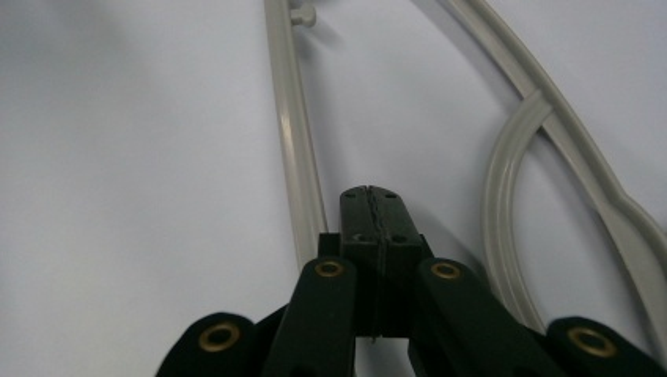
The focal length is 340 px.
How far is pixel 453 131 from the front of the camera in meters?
0.134

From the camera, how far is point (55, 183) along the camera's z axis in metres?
0.145

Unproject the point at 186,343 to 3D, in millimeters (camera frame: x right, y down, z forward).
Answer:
(-23, 24, 54)

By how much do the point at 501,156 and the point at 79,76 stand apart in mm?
189

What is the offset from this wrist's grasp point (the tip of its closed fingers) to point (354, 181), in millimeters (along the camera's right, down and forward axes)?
(-1, -9, 17)

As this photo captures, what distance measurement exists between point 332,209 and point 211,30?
114mm

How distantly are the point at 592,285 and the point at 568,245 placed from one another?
0.012 meters

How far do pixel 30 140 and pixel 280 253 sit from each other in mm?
134

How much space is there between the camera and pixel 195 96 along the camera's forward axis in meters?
0.152

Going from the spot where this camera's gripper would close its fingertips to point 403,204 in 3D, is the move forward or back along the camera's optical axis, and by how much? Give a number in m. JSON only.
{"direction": "back", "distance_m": 0.022}

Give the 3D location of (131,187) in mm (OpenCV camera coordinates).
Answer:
(-83, 0, 140)

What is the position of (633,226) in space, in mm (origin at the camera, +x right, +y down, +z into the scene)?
(83, 11, 93)

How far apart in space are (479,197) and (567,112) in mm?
37

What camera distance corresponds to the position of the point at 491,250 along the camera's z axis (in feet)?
0.309

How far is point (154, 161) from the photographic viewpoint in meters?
0.143

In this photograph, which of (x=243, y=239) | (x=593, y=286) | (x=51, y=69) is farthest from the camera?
(x=51, y=69)

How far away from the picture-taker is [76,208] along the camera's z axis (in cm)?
14.0

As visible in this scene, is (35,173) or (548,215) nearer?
(548,215)

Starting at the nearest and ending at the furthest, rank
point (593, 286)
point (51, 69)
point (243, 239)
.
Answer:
1. point (593, 286)
2. point (243, 239)
3. point (51, 69)

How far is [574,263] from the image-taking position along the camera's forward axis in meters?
0.095

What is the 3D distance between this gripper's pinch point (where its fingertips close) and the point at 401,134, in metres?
0.041

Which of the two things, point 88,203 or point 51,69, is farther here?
point 51,69

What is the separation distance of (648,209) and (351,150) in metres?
0.095

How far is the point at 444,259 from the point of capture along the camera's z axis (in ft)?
0.233

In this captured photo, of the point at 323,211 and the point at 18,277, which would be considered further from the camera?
the point at 18,277

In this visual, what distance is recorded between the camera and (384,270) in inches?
2.93

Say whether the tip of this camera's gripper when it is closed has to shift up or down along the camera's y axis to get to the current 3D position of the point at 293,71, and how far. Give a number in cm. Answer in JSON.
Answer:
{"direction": "up", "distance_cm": 5.1}
